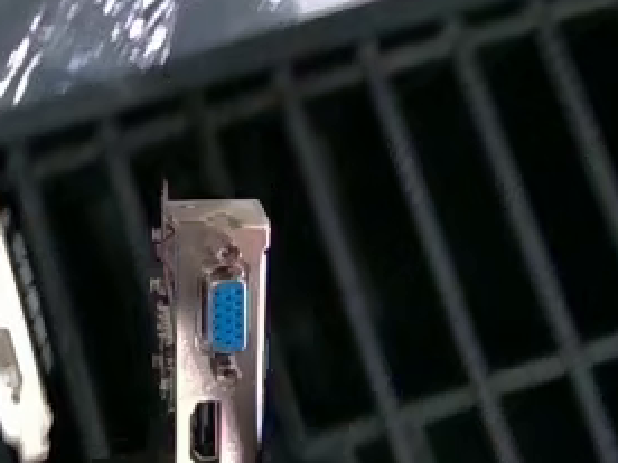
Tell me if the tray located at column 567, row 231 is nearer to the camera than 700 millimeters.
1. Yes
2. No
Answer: 1
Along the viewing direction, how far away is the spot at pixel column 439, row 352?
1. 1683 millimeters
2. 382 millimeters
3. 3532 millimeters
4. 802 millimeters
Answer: 2
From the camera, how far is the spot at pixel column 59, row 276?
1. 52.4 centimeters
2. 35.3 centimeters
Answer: 2
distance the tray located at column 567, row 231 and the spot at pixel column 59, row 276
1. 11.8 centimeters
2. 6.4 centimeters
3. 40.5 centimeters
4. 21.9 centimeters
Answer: 4
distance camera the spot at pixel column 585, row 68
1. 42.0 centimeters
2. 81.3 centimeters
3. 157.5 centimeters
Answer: 1
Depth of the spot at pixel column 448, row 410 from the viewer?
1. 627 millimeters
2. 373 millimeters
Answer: 2
